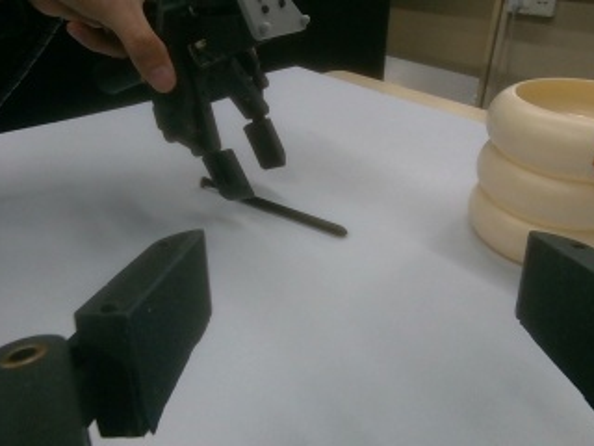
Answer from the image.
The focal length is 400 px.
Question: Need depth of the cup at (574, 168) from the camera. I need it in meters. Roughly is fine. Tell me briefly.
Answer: Looking through the camera, the cup at (574, 168) is about 0.20m away.

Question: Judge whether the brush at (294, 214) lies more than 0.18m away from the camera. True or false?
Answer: True.

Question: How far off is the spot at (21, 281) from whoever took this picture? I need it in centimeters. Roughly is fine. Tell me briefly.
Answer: The range from the camera to the spot at (21, 281) is 27cm.

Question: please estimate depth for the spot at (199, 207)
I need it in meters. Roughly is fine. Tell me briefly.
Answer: The spot at (199, 207) is at a depth of 0.34m.

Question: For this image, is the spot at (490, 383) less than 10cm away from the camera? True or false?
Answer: False.

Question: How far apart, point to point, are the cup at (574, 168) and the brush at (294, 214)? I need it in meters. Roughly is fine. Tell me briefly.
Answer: The segment joining the cup at (574, 168) and the brush at (294, 214) has a length of 0.19m.

